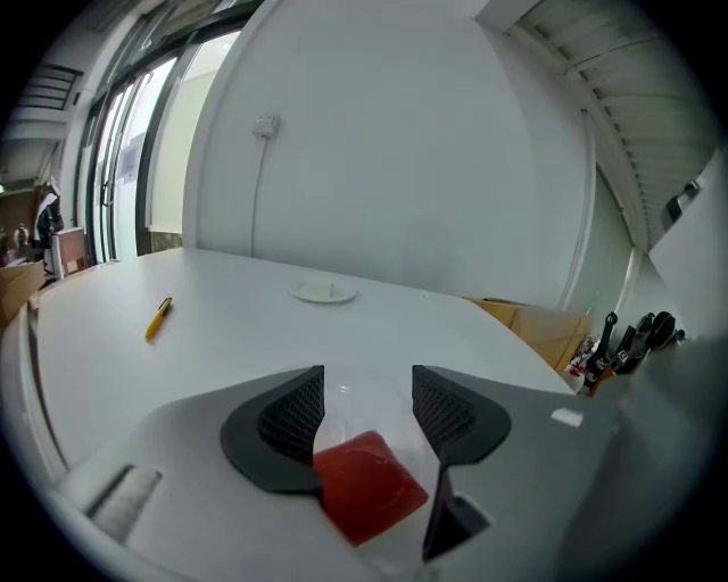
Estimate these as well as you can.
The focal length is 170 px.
Input: What's nearer the camera in this picture, the spot at pixel <511, 337> or the spot at pixel <519, 263>?
Output: the spot at pixel <511, 337>
Input: Please identify which of the spot at pixel <405, 327> and the spot at pixel <493, 289> is nearest the camera.
Output: the spot at pixel <405, 327>
Input: How far away does the spot at pixel <440, 329> sit from the point where this was shot (inches)?
Output: around 12.5 inches
